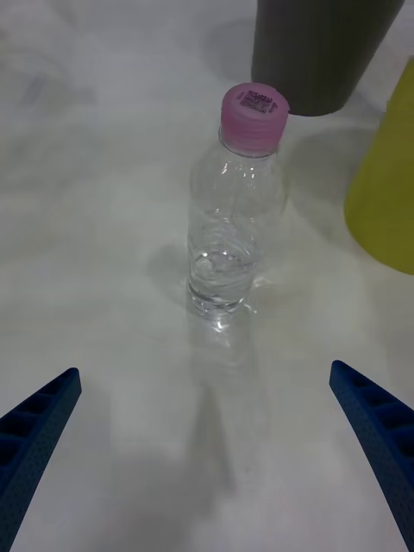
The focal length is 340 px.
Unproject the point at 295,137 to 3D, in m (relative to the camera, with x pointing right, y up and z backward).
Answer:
(0.129, 0.198, -0.472)

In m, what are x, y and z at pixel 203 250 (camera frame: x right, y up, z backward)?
(0.000, 0.020, -0.241)

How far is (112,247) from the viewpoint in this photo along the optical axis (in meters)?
0.367

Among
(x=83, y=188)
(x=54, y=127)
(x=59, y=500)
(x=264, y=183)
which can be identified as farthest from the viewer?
(x=54, y=127)

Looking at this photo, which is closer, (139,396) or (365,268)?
(139,396)

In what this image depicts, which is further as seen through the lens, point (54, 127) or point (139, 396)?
point (54, 127)

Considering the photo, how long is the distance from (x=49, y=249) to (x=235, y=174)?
0.254 m

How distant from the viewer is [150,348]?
318 mm

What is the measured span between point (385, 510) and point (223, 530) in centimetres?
13.1

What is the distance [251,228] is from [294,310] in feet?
0.523

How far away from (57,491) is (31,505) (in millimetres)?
19

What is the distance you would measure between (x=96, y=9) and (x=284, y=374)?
692mm

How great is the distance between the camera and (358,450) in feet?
0.943

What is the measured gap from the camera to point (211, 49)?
56.5cm

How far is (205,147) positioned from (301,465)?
38.1 centimetres

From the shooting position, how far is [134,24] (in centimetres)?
58.6

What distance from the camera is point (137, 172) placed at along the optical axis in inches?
16.65

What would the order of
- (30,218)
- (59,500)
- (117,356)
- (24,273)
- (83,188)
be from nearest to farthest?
1. (59,500)
2. (117,356)
3. (24,273)
4. (30,218)
5. (83,188)

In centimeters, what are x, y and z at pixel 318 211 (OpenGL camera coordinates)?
(14.0, 8.1, -41.1)

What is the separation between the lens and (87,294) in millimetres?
338

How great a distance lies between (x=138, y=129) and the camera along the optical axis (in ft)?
1.511

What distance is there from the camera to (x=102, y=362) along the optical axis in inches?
12.12

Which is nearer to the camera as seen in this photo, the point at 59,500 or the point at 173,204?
the point at 59,500
